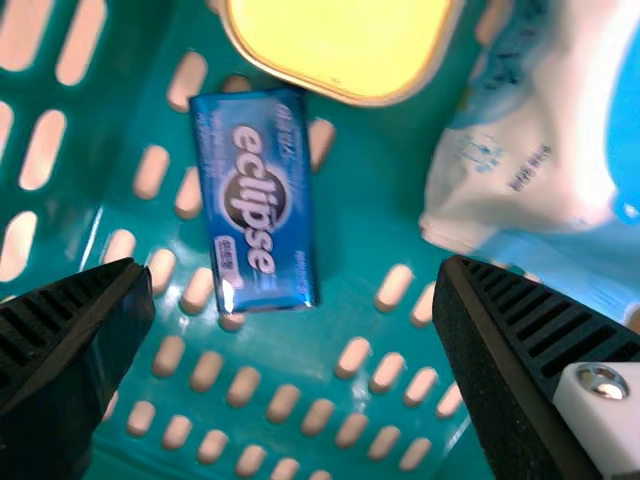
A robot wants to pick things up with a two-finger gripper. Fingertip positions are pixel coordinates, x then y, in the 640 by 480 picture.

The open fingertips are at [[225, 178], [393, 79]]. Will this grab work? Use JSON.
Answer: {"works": false, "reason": "finger_hits_object"}

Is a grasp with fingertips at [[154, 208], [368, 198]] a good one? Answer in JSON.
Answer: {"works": true}

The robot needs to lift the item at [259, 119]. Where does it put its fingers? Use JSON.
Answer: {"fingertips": [[184, 205], [339, 194]]}

